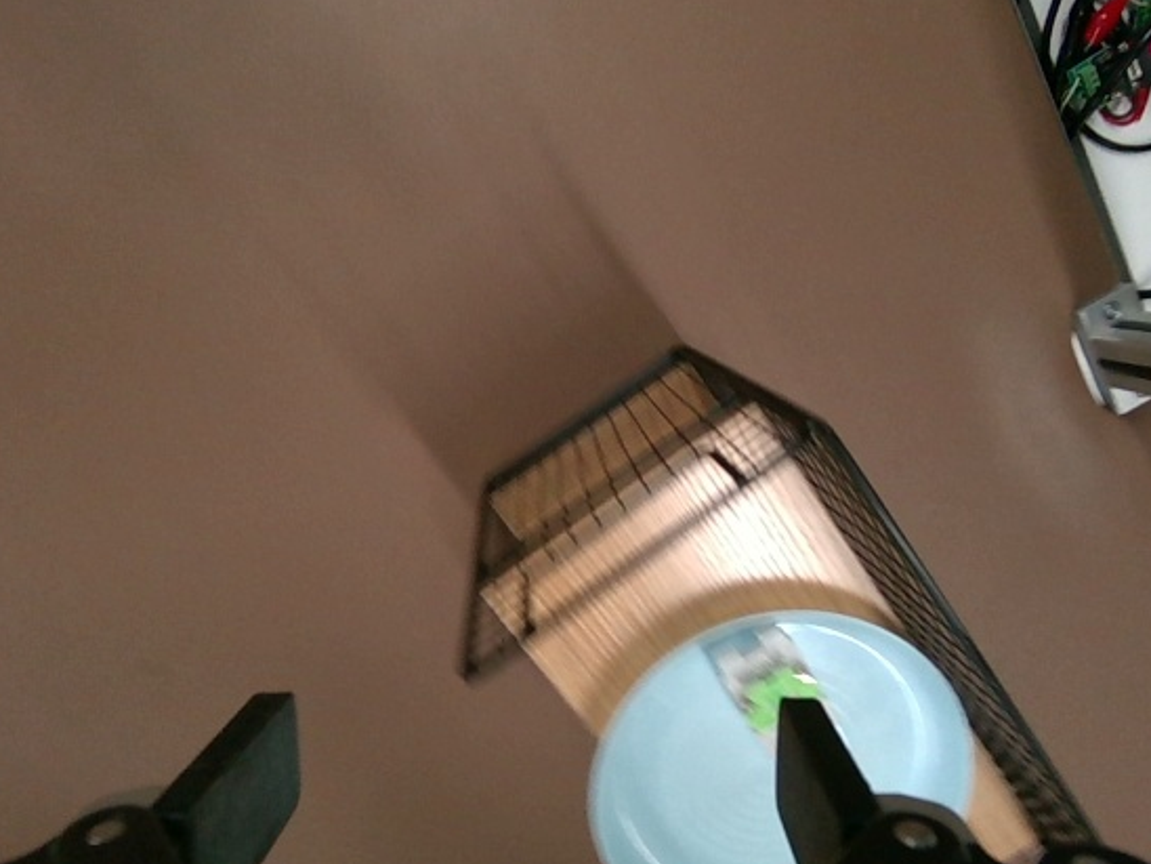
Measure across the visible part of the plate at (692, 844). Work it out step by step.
True span ≈ 18.0 cm
Opposite edges: (597, 845), (937, 670)
Span in pixels = √((937 - 597)² + (845 - 670)²) = 382 px
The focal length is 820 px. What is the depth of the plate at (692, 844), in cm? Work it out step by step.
Distance = focal length · true span / span in pixels = 820 · 18.0 / 382 = 38.6 cm
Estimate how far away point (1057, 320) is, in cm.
53.3
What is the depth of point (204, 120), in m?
0.469
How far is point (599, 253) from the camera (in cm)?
50.1
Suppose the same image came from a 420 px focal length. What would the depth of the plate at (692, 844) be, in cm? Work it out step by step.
Distance = focal length · true span / span in pixels = 420 · 18.0 / 382 = 19.8 cm
